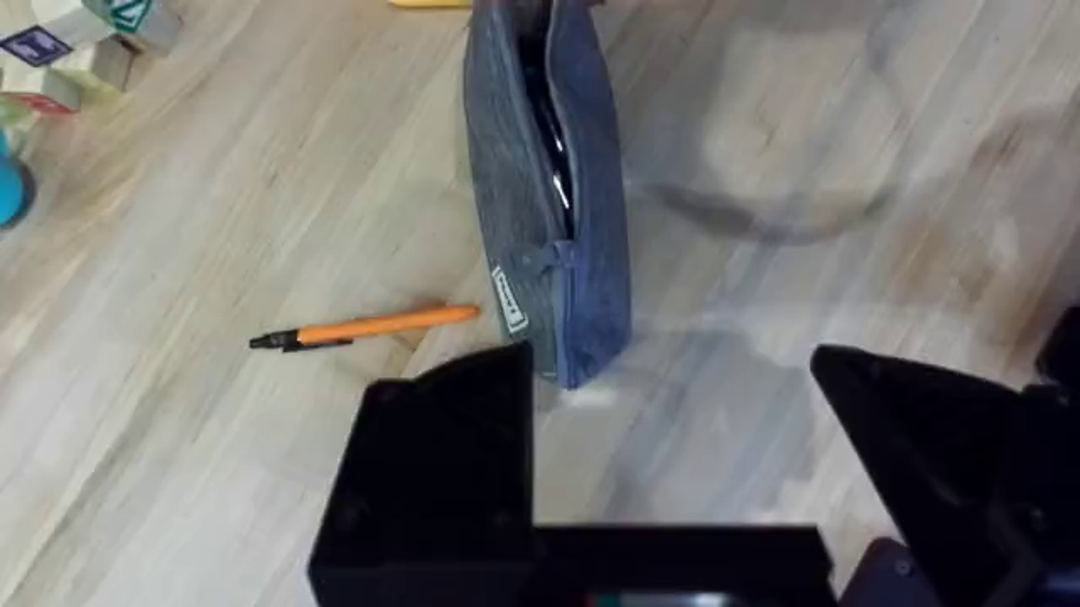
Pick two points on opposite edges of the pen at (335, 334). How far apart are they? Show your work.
Actual span ≈ 14.6 cm
Opposite edges: (250, 346), (477, 314)
Span in pixels = √((477 - 250)² + (346 - 314)²) = 229 px
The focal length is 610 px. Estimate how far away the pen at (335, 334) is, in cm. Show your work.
Depth = focal length × actual span / span in pixels = 610 × 14.6 / 229 = 38.9 cm
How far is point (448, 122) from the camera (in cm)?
40.6
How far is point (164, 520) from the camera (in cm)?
38.6
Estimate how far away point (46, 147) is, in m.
0.426
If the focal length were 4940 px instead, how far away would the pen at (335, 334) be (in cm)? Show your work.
Depth = focal length × actual span / span in pixels = 4940 × 14.6 / 229 = 315.0 cm
